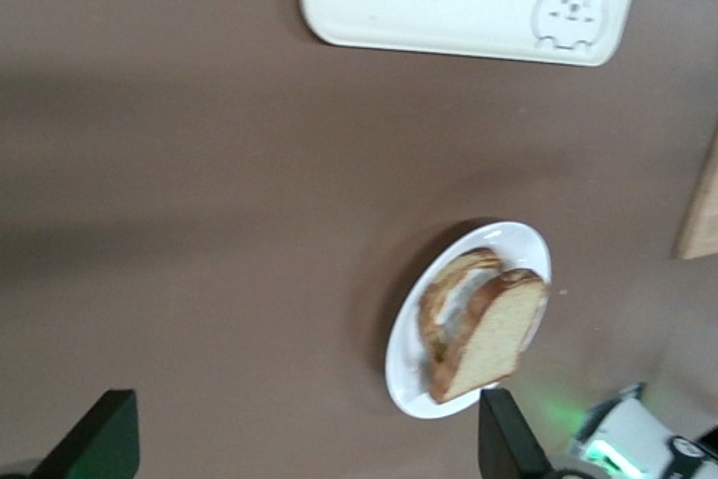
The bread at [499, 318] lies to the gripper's right.
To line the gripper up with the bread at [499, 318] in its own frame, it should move 15.2 cm right and 9.8 cm down.
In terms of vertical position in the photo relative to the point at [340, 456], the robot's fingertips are further up.
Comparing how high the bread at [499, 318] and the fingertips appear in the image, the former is higher.
